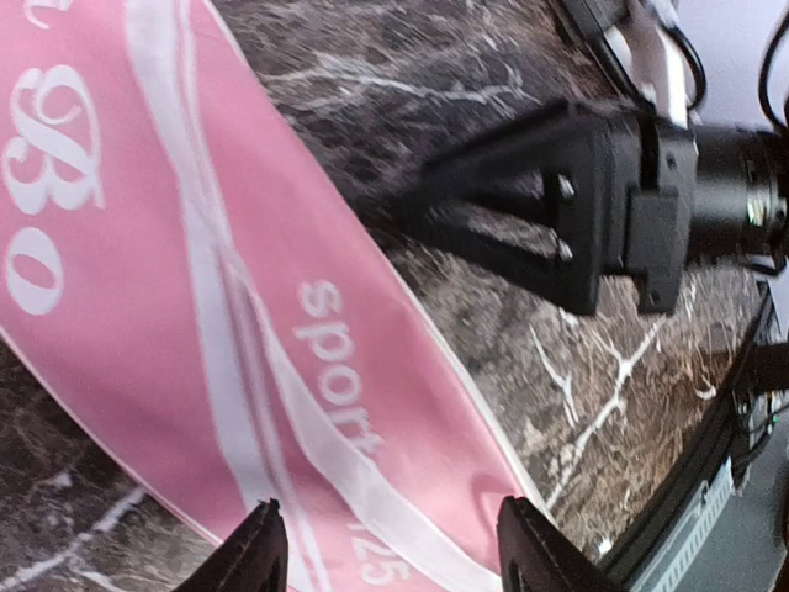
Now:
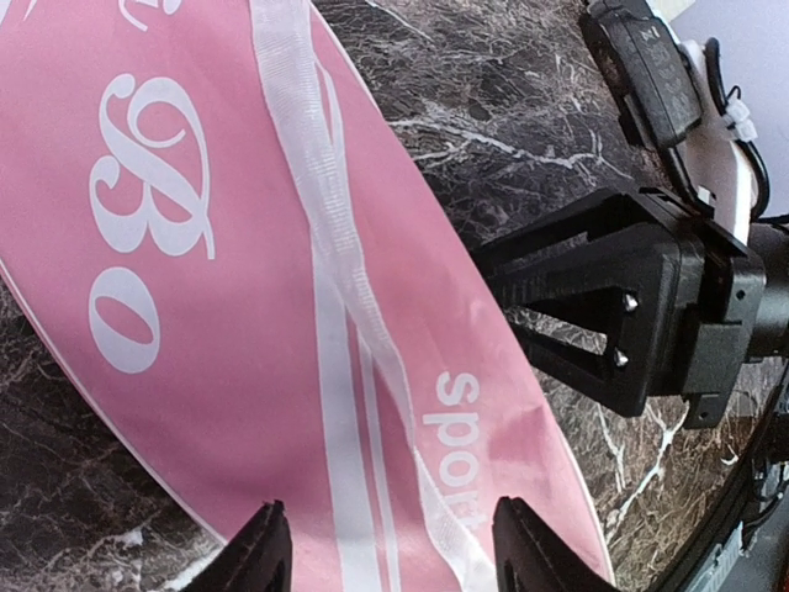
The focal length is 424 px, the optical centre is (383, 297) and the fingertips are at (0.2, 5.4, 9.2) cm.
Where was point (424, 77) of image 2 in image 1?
[319, 32]
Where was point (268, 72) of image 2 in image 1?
[137, 44]
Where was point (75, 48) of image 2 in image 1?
out of view
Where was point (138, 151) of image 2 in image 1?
[41, 129]
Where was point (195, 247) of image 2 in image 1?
[88, 200]
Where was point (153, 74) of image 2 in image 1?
[53, 64]
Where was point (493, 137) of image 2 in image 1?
[393, 79]
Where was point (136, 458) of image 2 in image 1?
[58, 403]
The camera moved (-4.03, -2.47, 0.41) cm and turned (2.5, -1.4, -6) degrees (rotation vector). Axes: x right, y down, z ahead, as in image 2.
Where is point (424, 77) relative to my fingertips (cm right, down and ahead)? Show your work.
Same point in image 1: (319, 32)
Lens distortion: too large to triangulate
Depth by eye ≈ 22.1 cm
Right of the camera ≈ 2.4 cm
Down from the camera ≈ -12.7 cm
From the fingertips = (right, down, depth) - fingertips = (2.4, -12.7, 22.1) - (0.2, 5.4, 9.2) = (2.2, -18.1, 12.9) cm
Is that point where the fingertips would close? no
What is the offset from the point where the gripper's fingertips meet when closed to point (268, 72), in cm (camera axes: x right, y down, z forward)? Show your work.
Same point in image 1: (137, 44)
Lens distortion: too large to triangulate
Depth by eye ≈ 12.3 cm
Right of the camera ≈ -3.8 cm
Down from the camera ≈ -7.4 cm
From the fingertips = (right, down, depth) - fingertips = (-3.8, -7.4, 12.3) - (0.2, 5.4, 9.2) = (-4.0, -12.8, 3.1) cm
Is that point where the fingertips would close? no
